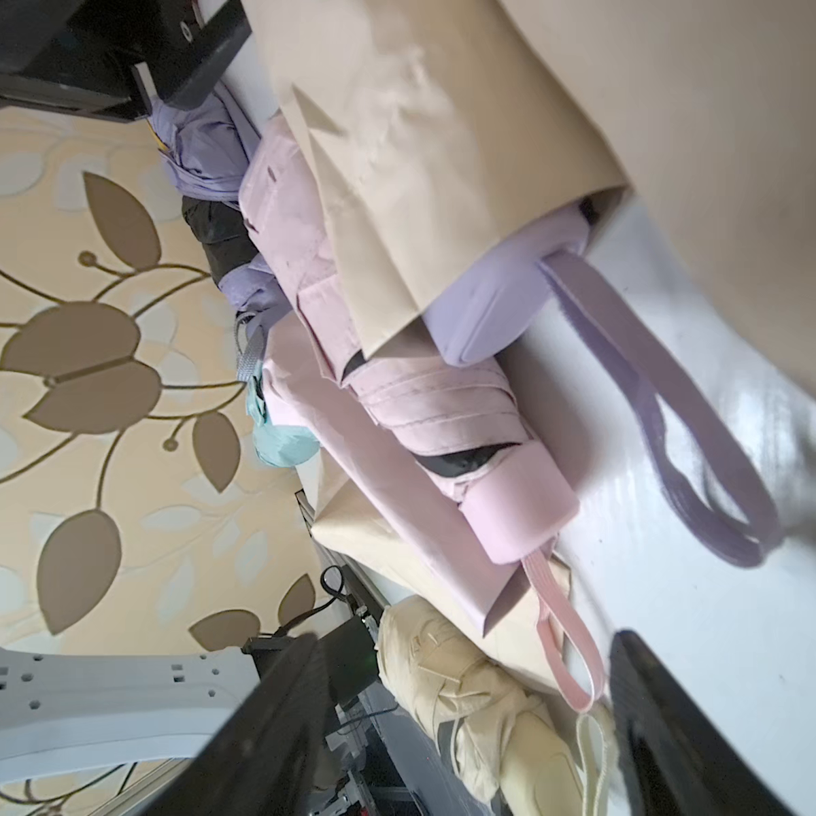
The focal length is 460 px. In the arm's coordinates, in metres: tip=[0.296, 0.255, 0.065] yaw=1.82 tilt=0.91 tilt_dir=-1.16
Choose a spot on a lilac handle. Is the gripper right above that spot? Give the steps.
Lilac handle: pixel (484, 317)
Going straight down, the gripper lands at: (639, 516)
Gap right in the image ≈ -0.024 m
Gap up in the image ≈ 0.057 m
Image right, in the arm's axes = (cos(yaw), sin(yaw)) = (cos(1.82), sin(1.82)) = (-0.247, 0.969)
Image up, in the arm's axes = (-sin(yaw), cos(yaw)) = (-0.969, -0.247)
Move = gap right · image right + gap up · image up = -0.024 · (-0.247, 0.969) + 0.057 · (-0.969, -0.247) = (-0.049, -0.037) m
Target = tip + move = (0.296, 0.255) + (-0.049, -0.037) = (0.247, 0.218) m
Distance to move = √((-0.049)² + (-0.037)²) = 0.061 m
Lined up (within 0.02 m)? 0.061 ≥ 0.02, so no
